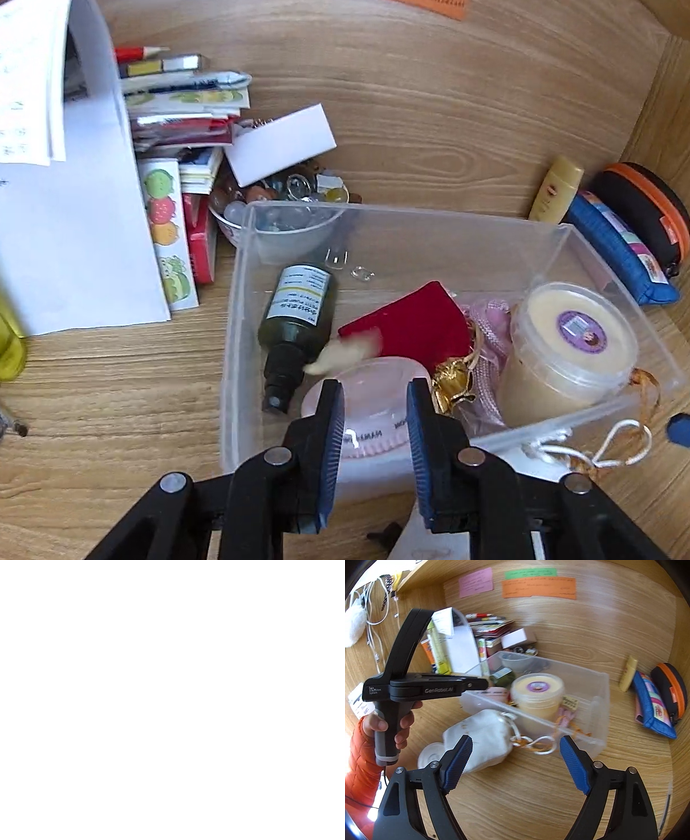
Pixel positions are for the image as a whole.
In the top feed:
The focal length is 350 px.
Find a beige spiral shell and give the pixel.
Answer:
(345, 355)

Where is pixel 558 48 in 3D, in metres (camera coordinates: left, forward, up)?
(-0.217, 0.260, 0.254)

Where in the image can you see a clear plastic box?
(242, 298)

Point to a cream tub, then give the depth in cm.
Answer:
(573,355), 12.6 cm

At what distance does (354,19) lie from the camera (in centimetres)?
22.6

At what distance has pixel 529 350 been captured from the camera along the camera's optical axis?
0.13 meters

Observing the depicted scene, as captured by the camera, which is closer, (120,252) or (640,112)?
(120,252)

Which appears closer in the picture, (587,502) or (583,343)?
(587,502)

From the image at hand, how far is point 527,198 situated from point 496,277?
0.19 meters

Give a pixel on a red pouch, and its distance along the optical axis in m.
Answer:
(407, 321), 0.221 m

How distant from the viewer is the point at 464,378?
17.7 centimetres

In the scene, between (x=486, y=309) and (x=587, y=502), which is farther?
(x=486, y=309)

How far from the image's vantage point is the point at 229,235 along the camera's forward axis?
241 millimetres

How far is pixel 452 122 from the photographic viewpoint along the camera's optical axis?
0.31 metres

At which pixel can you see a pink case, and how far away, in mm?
[373, 389], 143 mm

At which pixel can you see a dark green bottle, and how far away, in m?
(296,316), 0.186 m

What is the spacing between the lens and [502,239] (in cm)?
24.9

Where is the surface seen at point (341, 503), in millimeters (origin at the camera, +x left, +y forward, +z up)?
(4, 152, -113)

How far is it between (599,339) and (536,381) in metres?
0.04

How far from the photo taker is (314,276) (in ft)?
0.69

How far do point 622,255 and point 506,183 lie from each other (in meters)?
0.16

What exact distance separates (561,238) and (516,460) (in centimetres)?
21.2

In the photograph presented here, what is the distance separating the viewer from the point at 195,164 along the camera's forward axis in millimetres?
184
